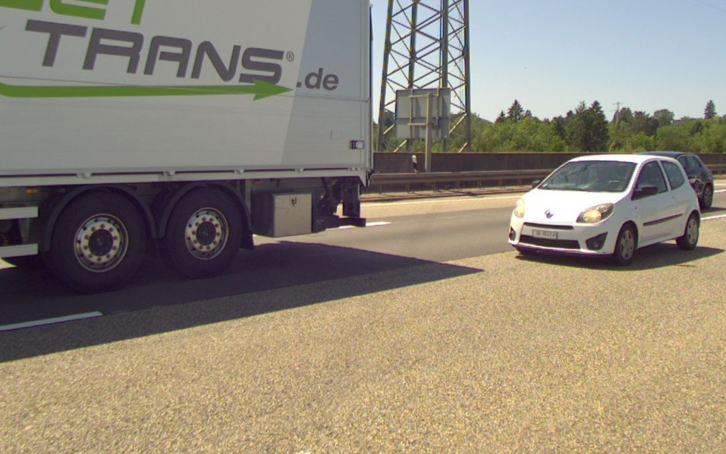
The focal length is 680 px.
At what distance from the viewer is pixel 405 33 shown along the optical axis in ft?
192

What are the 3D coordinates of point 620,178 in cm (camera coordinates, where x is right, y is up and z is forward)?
(372, 69, 1017)

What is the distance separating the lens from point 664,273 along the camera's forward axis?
875 cm

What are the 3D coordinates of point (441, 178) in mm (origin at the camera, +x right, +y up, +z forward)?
(2655, 1623, 23281)

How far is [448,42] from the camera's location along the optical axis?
57.1m

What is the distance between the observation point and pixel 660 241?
10.2 m

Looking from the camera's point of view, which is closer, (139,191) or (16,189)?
(16,189)

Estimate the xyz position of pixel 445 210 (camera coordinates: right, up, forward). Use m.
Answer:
(2.03, 0.41, 17.28)

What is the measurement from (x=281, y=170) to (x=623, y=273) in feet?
14.5

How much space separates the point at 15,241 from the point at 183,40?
111 inches

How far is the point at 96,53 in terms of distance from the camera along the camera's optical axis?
6.68m

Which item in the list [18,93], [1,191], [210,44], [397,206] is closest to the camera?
[18,93]

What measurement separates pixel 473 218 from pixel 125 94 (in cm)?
987

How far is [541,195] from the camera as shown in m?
9.99

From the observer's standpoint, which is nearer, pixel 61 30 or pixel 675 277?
pixel 61 30

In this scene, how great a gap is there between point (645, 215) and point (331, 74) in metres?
4.75

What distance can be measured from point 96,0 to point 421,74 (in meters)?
59.5

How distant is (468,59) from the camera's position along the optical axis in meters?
62.0

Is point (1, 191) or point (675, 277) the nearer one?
point (1, 191)

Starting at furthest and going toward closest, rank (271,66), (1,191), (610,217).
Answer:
(610,217), (271,66), (1,191)

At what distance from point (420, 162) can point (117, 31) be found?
59.2 feet

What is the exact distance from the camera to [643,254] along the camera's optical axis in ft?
34.4

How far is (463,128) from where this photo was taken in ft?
207
